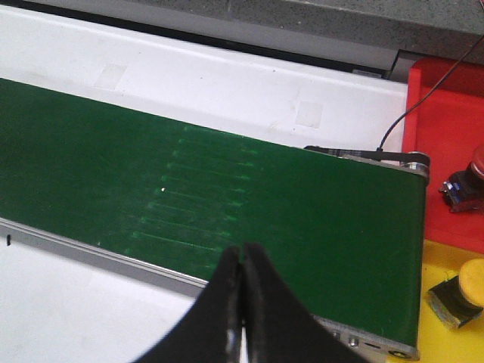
(1) Side of the red tray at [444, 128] with respect to the end effector: left or right? Use a full sentence.
Solution: Measured against the claw, the red tray lies right.
(2) how far left or right do the fingers have to go to be in line with the long green conveyor belt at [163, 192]
Give it in centimeters. Use a full sentence.
Solution: Relative to the jaws, the side-to-side position of the long green conveyor belt is 7.1 cm to the left.
(3) What's the camera depth reading for the long green conveyor belt? Give it in centimeters. Use a full sentence.
Solution: The long green conveyor belt is at a depth of 33.6 cm.
